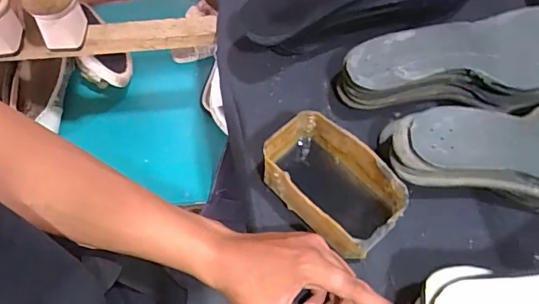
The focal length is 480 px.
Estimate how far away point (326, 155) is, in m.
0.41
